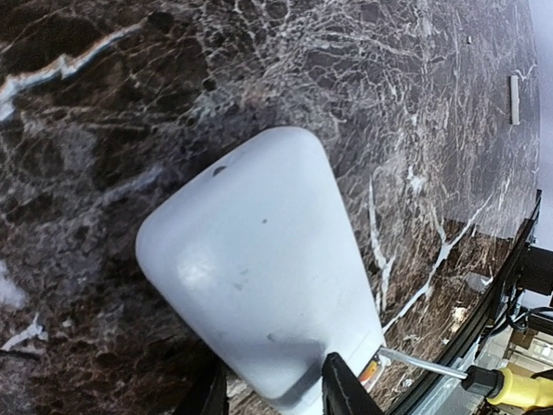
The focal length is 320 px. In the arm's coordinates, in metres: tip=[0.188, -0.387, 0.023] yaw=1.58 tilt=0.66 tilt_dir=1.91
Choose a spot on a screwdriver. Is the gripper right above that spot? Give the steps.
Screwdriver: pixel (500, 386)
Going straight down, the gripper lands at: (275, 368)
Error right in the picture ≈ 0.088 m
Error up in the picture ≈ -0.037 m
Picture right, in the arm's axes = (cos(yaw), sin(yaw)) = (cos(1.58), sin(1.58)) = (-0.009, 1.000)
Picture up, in the arm's axes = (-sin(yaw), cos(yaw)) = (-1.000, -0.009)
Move = error right * picture right + error up * picture up = 0.088 * (-0.009, 1.000) + (-0.037) * (-1.000, -0.009) = (0.036, 0.088) m
Goal = tip + move = (0.188, -0.387) + (0.036, 0.088) = (0.224, -0.299) m
Distance to move = sqrt(0.036^2 + 0.088^2) = 0.095 m
Lined up (within 0.02 m)? 0.095 >= 0.02, so no
